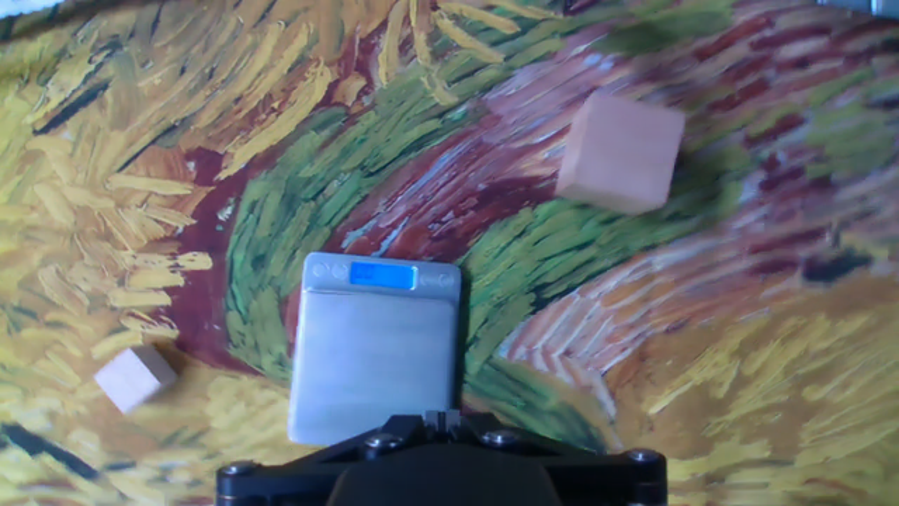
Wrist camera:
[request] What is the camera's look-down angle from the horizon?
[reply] 87 degrees
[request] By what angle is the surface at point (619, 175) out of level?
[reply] 3 degrees
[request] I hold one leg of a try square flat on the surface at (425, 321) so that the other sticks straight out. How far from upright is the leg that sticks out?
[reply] 1 degree
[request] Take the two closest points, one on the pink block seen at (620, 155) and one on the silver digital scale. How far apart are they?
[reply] 82 mm
